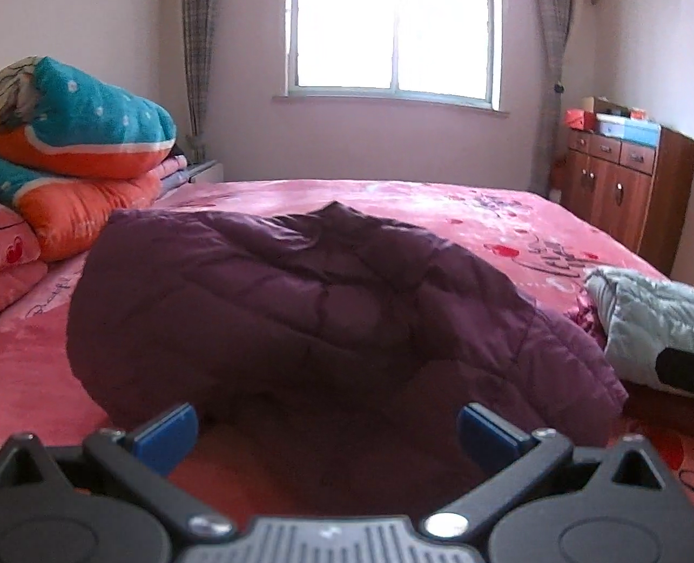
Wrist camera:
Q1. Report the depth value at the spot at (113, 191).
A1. About 0.88 m.

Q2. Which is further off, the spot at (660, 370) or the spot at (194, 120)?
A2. The spot at (194, 120).

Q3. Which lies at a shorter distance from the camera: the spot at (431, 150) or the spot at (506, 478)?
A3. The spot at (506, 478).

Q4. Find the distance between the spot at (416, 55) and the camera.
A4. About 2.23 m.

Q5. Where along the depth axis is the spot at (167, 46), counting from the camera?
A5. About 2.08 m.

